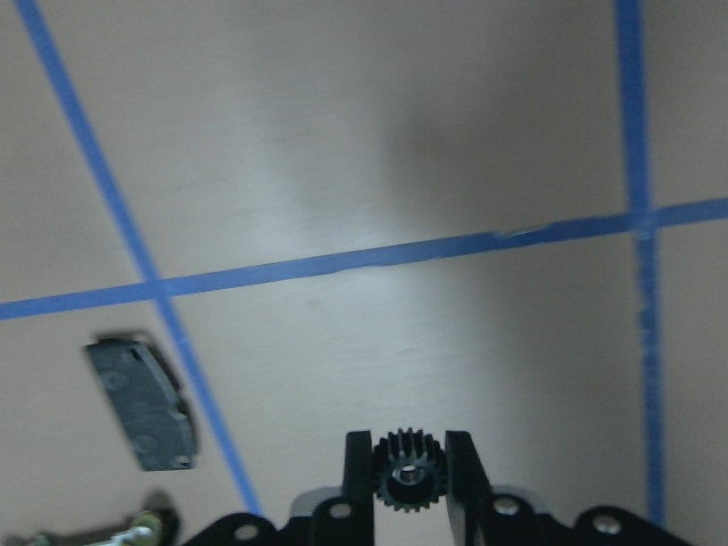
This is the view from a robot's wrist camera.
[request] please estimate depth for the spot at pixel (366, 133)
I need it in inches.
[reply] approx. 9.2 inches
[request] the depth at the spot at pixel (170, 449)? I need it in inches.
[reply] approx. 12.2 inches
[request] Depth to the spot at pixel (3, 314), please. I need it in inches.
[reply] approx. 11.5 inches
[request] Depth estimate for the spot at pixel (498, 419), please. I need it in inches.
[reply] approx. 11.4 inches
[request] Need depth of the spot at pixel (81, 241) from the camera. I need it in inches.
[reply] approx. 10.6 inches
